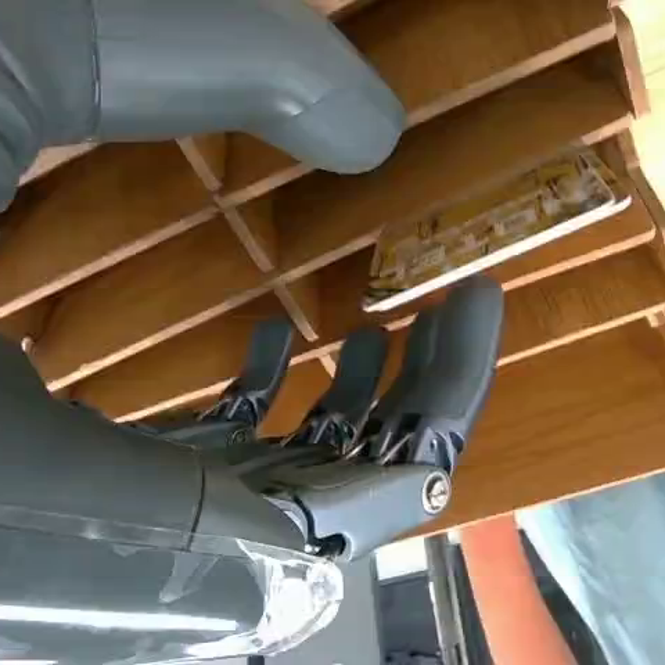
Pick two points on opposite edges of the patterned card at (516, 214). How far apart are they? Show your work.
Actual span ~ 5.4 cm
Edges: (371, 276), (611, 174)
Apparent span = sqrt((611 - 371)**2 + (276 - 174)**2) = 261 px
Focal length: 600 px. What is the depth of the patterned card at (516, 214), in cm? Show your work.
Depth = focal length * actual span / apparent span = 600 * 5.4 / 261 = 12.4 cm
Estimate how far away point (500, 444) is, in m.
0.220
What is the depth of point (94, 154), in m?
0.194
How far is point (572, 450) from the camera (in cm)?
20.7
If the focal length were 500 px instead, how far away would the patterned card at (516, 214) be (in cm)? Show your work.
Depth = focal length * actual span / apparent span = 500 * 5.4 / 261 = 10.3 cm
